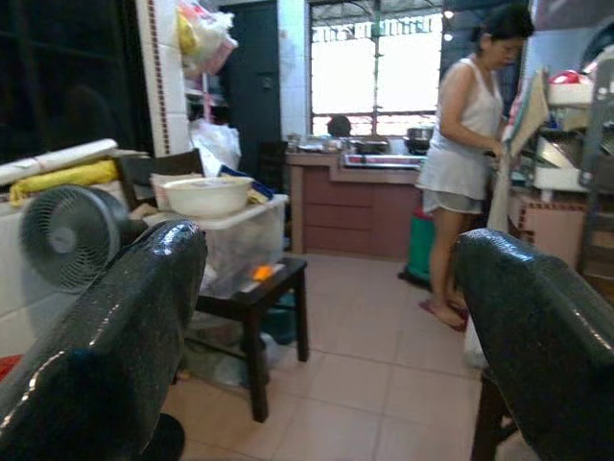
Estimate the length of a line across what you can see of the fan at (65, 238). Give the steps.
Real size ~ 24.7 cm
Edges: (35, 268), (110, 194)
Size in the image = sqrt((110 - 35)**2 + (268 - 194)**2) = 105 px
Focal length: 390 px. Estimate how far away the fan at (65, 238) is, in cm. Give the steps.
Depth = focal length * real size / size in the image = 390 * 24.7 / 105 = 91.7 cm
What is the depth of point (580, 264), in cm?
95.9
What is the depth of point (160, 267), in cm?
7.3
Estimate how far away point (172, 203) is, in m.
1.129
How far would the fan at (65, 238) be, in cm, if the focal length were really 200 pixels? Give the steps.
Depth = focal length * real size / size in the image = 200 * 24.7 / 105 = 47.0 cm
